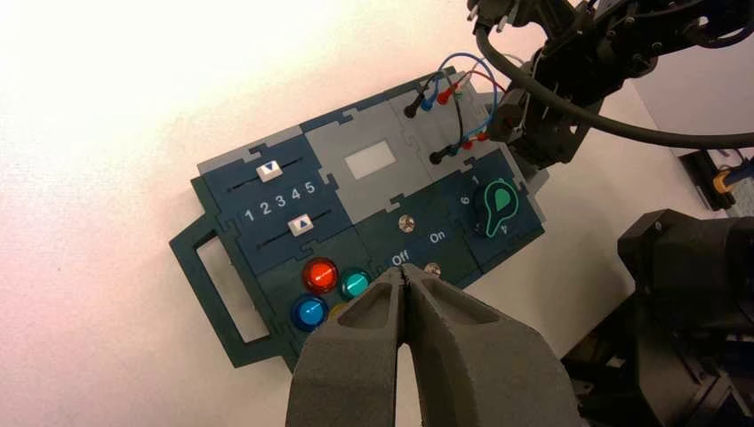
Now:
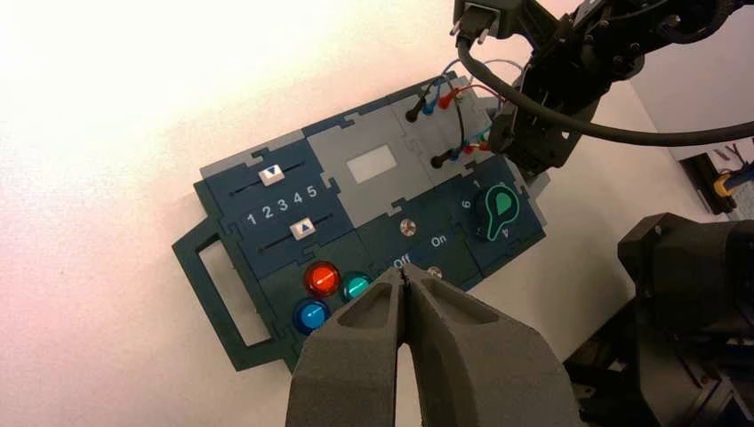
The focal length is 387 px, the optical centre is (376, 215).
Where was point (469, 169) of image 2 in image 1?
[468, 165]
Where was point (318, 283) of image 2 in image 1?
[317, 279]
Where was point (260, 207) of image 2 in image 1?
[257, 203]
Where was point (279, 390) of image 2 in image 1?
[278, 387]
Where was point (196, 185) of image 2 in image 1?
[193, 181]
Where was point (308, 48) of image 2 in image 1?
[305, 43]
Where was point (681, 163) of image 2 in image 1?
[680, 159]
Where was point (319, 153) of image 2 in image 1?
[317, 149]
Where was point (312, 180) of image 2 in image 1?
[310, 176]
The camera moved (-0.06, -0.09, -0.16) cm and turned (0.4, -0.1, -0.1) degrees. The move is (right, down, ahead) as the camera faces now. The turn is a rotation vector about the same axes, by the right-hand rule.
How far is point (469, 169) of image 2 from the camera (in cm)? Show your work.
In image 1: (468, 165)
Lens distortion: small
Without the rotation = (468, 165) rotated by (-0.4, 0.1, 0.1) degrees = (469, 168)
Parallax in y = 168 - 169 = -1 px, too small to triangulate
Depth by eye ≈ 42.7 cm
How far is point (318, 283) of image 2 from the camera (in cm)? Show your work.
In image 1: (317, 279)
Lens distortion: small
Without the rotation = (317, 279) rotated by (-0.4, 0.1, 0.1) degrees = (318, 282)
Parallax in y = 282 - 283 = -1 px, too small to triangulate
Depth by eye ≈ 34.0 cm
